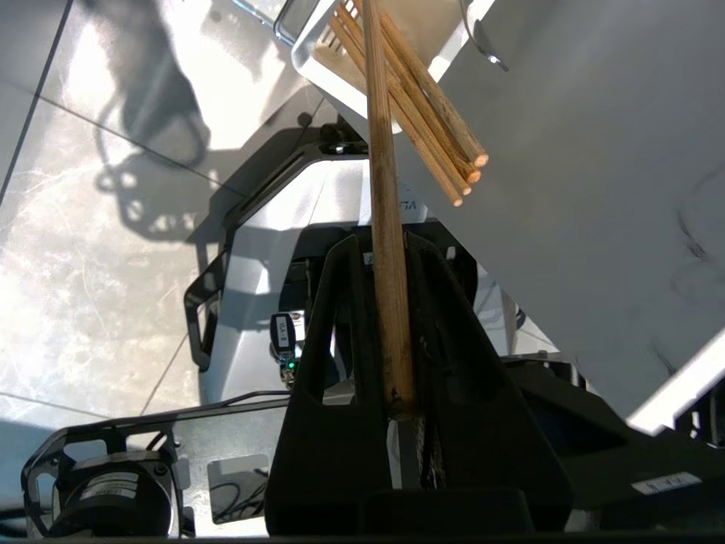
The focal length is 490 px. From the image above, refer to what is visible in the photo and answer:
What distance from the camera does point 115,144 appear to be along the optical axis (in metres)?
0.820

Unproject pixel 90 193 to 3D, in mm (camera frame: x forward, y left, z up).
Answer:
(835, 477, 136)

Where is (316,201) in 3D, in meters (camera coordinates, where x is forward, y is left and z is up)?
(0.710, 0.070, 0.102)

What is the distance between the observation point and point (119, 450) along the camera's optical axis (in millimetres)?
420

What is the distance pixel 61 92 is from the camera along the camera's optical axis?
2.513ft

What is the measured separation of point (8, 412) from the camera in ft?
3.280

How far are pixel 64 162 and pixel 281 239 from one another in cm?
41.9

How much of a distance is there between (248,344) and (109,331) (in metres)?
0.391

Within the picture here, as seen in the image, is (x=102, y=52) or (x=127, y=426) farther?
(x=102, y=52)

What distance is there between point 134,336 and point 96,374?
12.7cm

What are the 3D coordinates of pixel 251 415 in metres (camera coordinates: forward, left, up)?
(0.448, 0.105, -0.133)

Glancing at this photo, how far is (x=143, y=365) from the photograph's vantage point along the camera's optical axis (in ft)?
3.323

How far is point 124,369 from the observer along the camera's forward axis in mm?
1007

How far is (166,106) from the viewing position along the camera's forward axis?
2.672 ft

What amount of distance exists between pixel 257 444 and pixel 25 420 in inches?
33.88

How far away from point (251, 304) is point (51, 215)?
422 millimetres

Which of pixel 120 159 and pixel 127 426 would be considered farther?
pixel 120 159

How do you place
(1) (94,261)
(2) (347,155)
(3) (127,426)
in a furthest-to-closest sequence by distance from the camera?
(1) (94,261), (2) (347,155), (3) (127,426)

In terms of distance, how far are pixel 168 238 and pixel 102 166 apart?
0.539 ft

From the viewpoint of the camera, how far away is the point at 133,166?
837mm

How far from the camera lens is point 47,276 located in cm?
88.3

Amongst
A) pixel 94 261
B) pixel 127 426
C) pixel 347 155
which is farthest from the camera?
pixel 94 261
